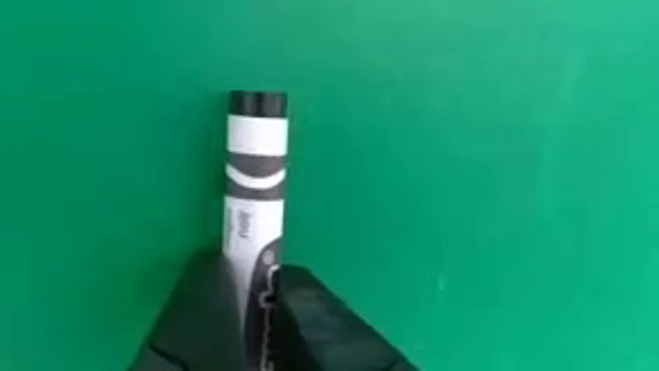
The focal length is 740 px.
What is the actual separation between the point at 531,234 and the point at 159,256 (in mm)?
62

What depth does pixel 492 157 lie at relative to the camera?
0.127 metres

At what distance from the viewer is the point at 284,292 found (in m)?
0.094

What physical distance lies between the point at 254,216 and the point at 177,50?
0.028 m

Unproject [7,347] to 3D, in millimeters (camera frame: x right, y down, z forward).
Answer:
(-50, 26, 108)

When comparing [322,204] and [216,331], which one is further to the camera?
[322,204]

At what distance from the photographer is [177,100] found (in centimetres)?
11.0

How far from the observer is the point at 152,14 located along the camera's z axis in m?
0.107

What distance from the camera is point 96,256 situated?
0.110m

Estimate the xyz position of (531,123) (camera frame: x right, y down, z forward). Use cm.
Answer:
(3.2, -1.0, 12.8)

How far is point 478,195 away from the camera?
12.7 centimetres

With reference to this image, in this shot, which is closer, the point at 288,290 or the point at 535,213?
the point at 288,290

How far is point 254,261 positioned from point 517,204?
0.048 m

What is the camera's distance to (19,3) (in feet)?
0.330

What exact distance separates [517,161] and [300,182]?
1.45 inches

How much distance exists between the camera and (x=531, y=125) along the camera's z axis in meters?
0.128
